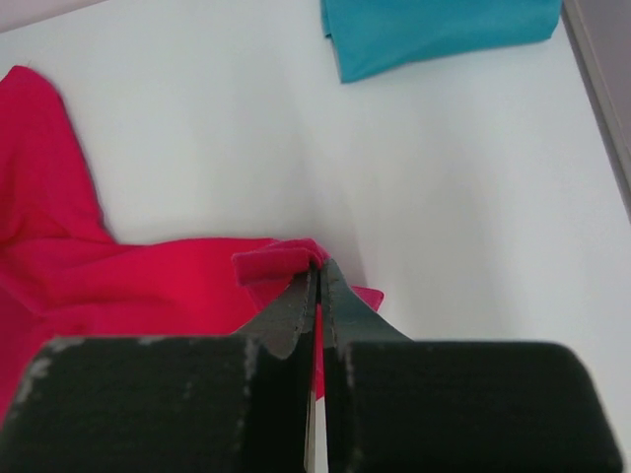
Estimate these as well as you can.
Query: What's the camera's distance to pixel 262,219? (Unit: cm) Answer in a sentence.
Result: Pixel 262,219 sits about 39.6 cm away.
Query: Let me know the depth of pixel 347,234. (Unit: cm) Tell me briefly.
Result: 38.7 cm, roughly.
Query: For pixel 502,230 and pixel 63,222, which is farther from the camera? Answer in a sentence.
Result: Pixel 63,222 is deeper.
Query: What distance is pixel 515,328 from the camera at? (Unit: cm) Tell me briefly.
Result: Approximately 35.3 cm.
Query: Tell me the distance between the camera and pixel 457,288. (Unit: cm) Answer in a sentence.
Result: I'd estimate 36.7 cm.
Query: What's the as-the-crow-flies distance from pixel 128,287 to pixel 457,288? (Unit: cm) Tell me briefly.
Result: ~35.1 cm
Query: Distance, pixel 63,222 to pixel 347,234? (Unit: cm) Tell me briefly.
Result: Close to 33.5 cm.
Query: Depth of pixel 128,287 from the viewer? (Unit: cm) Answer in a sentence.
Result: I'd say 42.5 cm.
